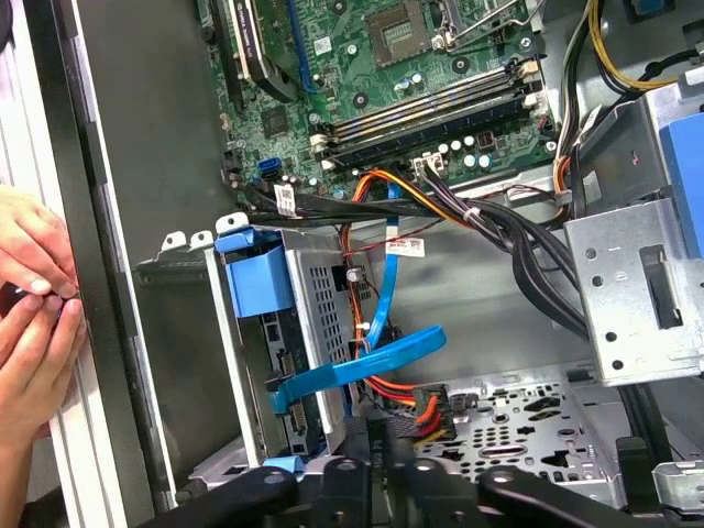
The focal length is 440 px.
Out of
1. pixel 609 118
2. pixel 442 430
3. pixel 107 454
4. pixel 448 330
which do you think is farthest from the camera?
pixel 107 454

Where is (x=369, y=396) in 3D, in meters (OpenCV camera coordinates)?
(0.012, 0.075, 0.258)

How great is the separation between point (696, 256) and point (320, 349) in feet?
0.503

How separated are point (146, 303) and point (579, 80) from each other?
0.305 meters

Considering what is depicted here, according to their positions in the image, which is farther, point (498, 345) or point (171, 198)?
point (498, 345)

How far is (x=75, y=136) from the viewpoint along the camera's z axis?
0.691 ft

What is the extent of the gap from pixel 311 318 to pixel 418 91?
0.196m

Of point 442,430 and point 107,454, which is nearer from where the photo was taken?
point 442,430

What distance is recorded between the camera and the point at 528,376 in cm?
31.2

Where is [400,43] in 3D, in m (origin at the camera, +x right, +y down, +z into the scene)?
(0.038, -0.165, 0.317)

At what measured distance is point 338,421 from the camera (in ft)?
0.699

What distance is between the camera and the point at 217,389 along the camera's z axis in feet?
0.927

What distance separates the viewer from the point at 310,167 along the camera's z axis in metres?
0.343

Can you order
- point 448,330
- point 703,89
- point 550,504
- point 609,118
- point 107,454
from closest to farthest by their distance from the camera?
point 550,504 → point 703,89 → point 609,118 → point 448,330 → point 107,454

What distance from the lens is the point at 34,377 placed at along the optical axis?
393 millimetres

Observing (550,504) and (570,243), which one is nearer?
(550,504)

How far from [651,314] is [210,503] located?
150mm

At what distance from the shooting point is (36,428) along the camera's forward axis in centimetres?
41.6

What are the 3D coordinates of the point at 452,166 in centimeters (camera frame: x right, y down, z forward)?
(7.3, -7.2, 30.8)

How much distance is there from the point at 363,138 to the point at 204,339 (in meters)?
0.182

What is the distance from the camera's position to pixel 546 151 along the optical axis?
0.291 m

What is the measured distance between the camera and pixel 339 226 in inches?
11.54

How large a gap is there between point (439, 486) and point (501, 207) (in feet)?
0.610
